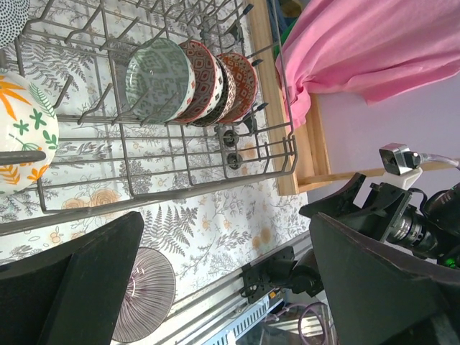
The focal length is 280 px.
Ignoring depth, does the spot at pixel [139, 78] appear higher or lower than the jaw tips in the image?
Higher.
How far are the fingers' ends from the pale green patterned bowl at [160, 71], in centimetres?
31.3cm.
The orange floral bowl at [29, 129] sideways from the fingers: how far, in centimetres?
16.9cm to the left.
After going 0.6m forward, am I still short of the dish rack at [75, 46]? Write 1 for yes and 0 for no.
0
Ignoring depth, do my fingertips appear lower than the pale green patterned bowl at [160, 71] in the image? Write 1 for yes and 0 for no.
1.
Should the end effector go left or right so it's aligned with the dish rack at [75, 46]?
Left.
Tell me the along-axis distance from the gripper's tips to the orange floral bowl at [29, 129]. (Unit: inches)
4.0in.
